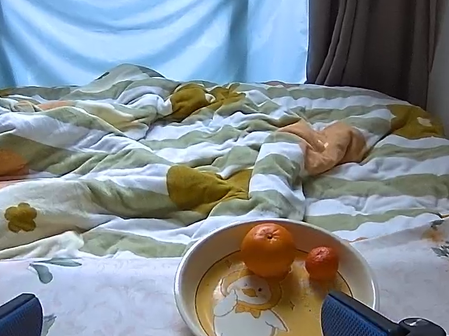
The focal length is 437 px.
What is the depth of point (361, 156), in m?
0.981
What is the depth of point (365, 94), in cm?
128.2
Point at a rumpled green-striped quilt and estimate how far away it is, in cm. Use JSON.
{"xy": [65, 165], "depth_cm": 96.5}
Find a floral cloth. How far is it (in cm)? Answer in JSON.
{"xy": [118, 316], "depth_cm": 41.6}
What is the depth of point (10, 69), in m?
1.542
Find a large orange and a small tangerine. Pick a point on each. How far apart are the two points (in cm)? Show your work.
Large orange: at (267, 249), depth ≈ 42.2 cm
Small tangerine: at (322, 262), depth ≈ 42.2 cm
Offset in the image plane ≈ 5.9 cm
Depth offset = 42.2 - 42.2 = 0.0 cm
Total distance = √(offset in the image plane² + depth offset²) = √(5.9² + 0.0²) = 5.9 cm
